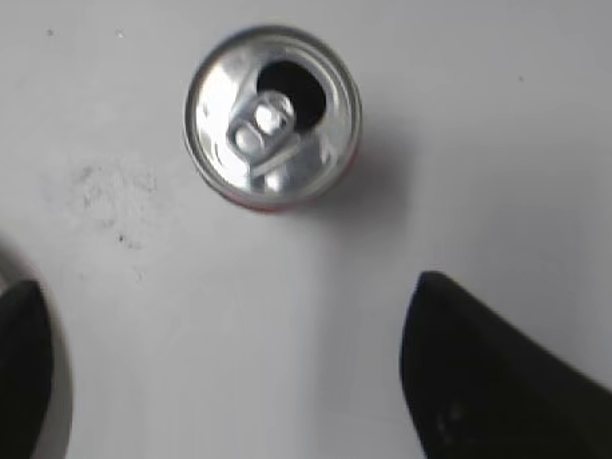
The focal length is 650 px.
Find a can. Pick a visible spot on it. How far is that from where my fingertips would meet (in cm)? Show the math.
Where the fingertips would meet: pixel (229, 331), depth ≈ 12.1 cm
Can: pixel (273, 108), depth ≈ 19.0 cm
Forward = object depth − fingertip depth = 19.0 − 12.1 = 6.9 cm
Right of the fingertips ≈ 1.2 cm
Down from the fingertips ≈ -5.0 cm
Total distance = √(forward² + right² + down²) = √(6.9² + 1.2² + (-5.0)²) = 8.6 cm
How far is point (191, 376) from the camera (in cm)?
33.1
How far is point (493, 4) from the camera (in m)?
0.33
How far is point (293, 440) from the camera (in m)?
0.33
